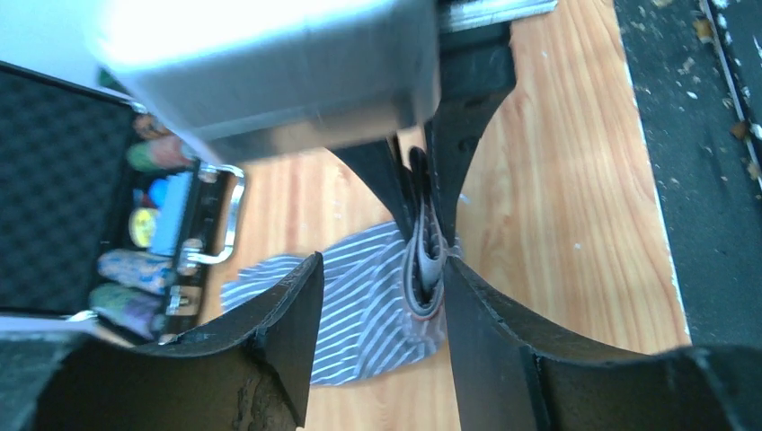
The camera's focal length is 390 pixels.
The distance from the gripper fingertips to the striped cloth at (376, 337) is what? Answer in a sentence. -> The gap from the gripper tips to the striped cloth at (376, 337) is around 117 millimetres.
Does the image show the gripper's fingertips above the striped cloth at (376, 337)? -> Yes.
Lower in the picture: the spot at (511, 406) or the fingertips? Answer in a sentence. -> The spot at (511, 406) is lower in the picture.
